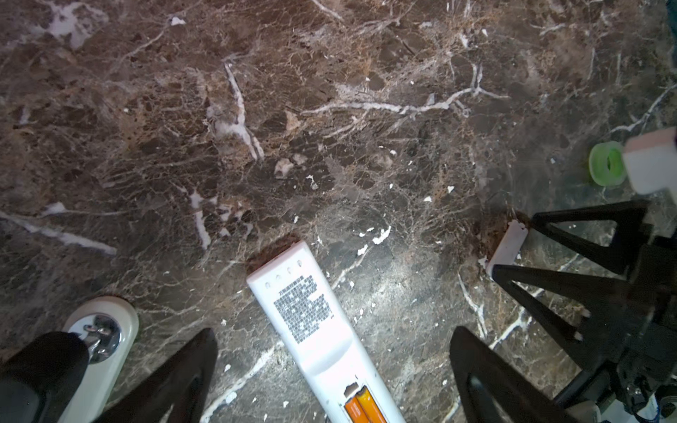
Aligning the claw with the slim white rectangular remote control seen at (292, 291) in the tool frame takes 1.0 inches to the left and 1.7 inches down.
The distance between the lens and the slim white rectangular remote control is 6.8 inches.
